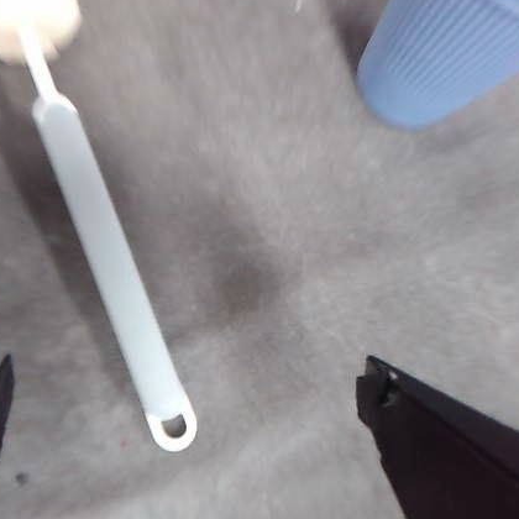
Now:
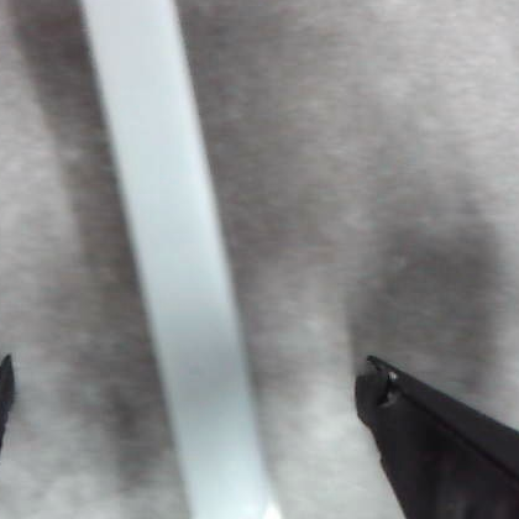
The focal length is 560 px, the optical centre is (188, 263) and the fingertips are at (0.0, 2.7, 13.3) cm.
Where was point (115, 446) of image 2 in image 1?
[99, 386]
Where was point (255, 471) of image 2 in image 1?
[172, 378]
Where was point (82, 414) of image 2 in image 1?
[77, 371]
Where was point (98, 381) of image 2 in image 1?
[82, 352]
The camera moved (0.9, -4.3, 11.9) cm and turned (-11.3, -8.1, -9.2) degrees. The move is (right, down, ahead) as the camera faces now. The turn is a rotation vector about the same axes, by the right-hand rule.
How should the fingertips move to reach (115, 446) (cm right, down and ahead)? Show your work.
In image 1: (99, 386)
Lens distortion: small
Without the rotation = (99, 386) rotated by (11.3, 8.1, 9.2) degrees = (171, 264)
Parallax in y = 264 − 446 = -182 px
Pixels from centre = 264 − 263 = 1 px
Depth = (focal length × move down − pixels from centre × move ahead) / parallax = (560 × (-4.3) − 1 × 11.9) / (-182) = (-2408 − 11.9) / (-182) = -2419.9 / (-182) = 13.3 cm
Right of the camera = (x − centre x) × depth / focal length = (115 − 188) × 13.3 / 560 = -1.7 cm
Down from the camera = (y − centre y) × depth / focal length = (446 − 263) × 13.3 / 560 = 4.3 cm
From the fingertips = (right, down, depth) − fingertips = (-1.7, 4.3, 13.3) − (0.0, 2.7, 13.3) = (-1.7, 1.6, 0.0) cm
Is that point where the fingertips would close? maybe
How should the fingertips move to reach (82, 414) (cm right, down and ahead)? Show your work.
In image 1: (77, 371)
Lens distortion: small
Without the rotation = (77, 371) rotated by (11.3, 8.1, 9.2) degrees = (152, 246)
Parallax in y = 246 − 414 = -168 px
Pixels from centre = 246 − 263 = -17 px
Depth = (focal length × move down − pixels from centre × move ahead) / parallax = (560 × (-4.3) − (-17) × 11.9) / (-168) = (-2408 − (-202.3)) / (-168) = -2205.7 / (-168) = 13.1 cm
Right of the camera = (x − centre x) × depth / focal length = (82 − 188) × 13.1 / 560 = -2.5 cm
Down from the camera = (y − centre y) × depth / focal length = (414 − 263) × 13.1 / 560 = 3.5 cm
From the fingertips = (right, down, depth) − fingertips = (-2.5, 3.5, 13.1) − (0.0, 2.7, 13.3) = (-2.5, 0.8, -0.2) cm
Is that point where the fingertips would close? maybe
